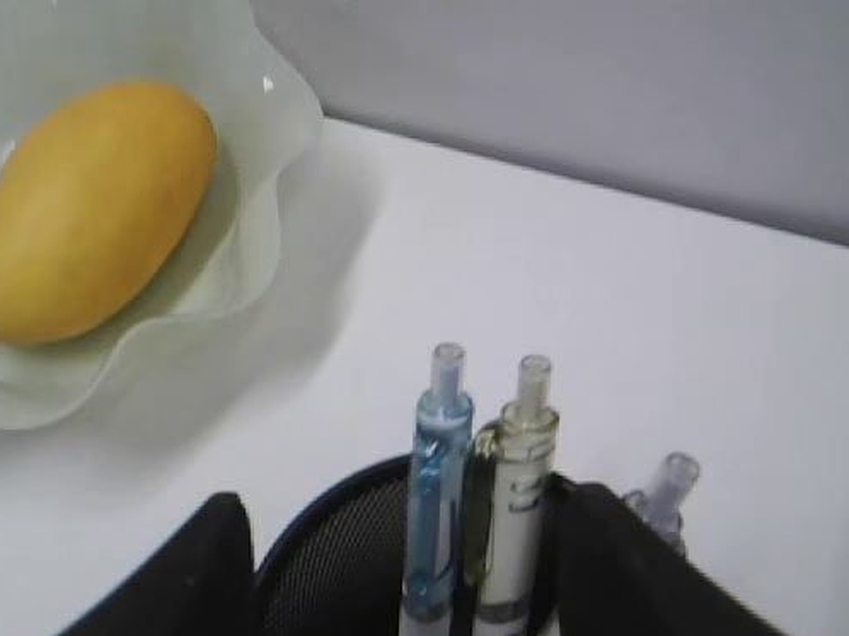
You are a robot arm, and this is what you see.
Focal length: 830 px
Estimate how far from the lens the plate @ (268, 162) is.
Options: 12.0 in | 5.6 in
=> 12.0 in
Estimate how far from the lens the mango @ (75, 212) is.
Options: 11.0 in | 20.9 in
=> 11.0 in
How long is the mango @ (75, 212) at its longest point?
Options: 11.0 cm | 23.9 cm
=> 11.0 cm
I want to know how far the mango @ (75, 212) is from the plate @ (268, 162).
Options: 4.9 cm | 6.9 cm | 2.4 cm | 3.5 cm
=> 6.9 cm
